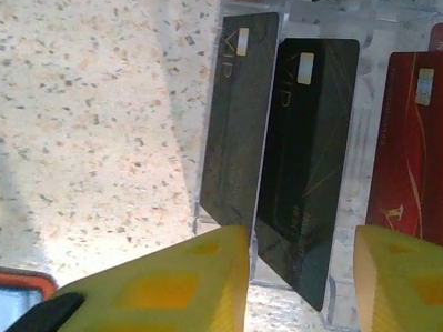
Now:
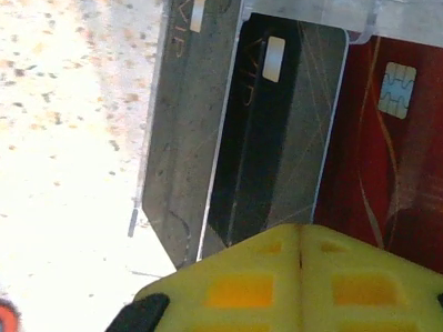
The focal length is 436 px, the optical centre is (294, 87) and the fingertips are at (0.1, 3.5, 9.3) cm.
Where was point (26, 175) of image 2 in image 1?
[69, 167]
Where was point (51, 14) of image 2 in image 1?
[95, 37]
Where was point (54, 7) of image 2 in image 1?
[97, 31]
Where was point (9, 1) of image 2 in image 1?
[64, 28]
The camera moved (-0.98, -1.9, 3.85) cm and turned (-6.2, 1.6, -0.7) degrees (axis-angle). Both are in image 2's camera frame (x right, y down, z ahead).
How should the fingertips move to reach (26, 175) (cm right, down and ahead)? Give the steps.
Same point in image 1: (69, 167)
Lens distortion: small
With the camera's turn undone = (69, 167) rotated by (6.2, -1.6, 0.7) degrees = (56, 117)
Disparity in y = 117 − 175 = -58 px
Pixels from centre = 117 − 87 = 30 px
Depth = (focal length × move down − pixels from centre × move ahead) ÷ disparity = (436 × (-1.9) − 30 × 3.85) ÷ (-58) = (-828.4 − 115.5) ÷ (-58) = -943.9 ÷ (-58) = 16.3 cm
Right of the camera ≈ -10.2 cm
Down from the camera ≈ 3.3 cm
Offset = (right, down, depth) − fingertips = (-10.2, 3.3, 16.3) − (0.1, 3.5, 9.3) = (-10.3, -0.2, 7.0) cm
Would closing now pinch that exact spot? no
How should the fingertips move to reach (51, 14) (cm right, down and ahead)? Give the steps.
Same point in image 1: (95, 37)
Lens distortion: small
With the camera's turn undone = (95, 37) rotated by (6.2, -1.6, 0.7) degrees = (77, -15)
Disparity in y = -15 − 14 = -29 px
Pixels from centre = -15 − 87 = -102 px
Depth = (focal length × move down − pixels from centre × move ahead) ÷ disparity = (436 × (-1.9) − (-102) × 3.85) ÷ (-29) = (-828.4 − (-392.7)) ÷ (-29) = -435.7 ÷ (-29) = 15.0 cm
Right of the camera = (x − centre x) × depth ÷ focal length = (51 − 294) × 15.0 ÷ 436 = -8.4 cm
Down from the camera = (y − centre y) × depth ÷ focal length = (14 − 87) × 15.0 ÷ 436 = -2.5 cm
Offset = (right, down, depth) − fingertips = (-8.4, -2.5, 15.0) − (0.1, 3.5, 9.3) = (-8.5, -6.0, 5.7) cm
Would closing now pinch that exact spot? no
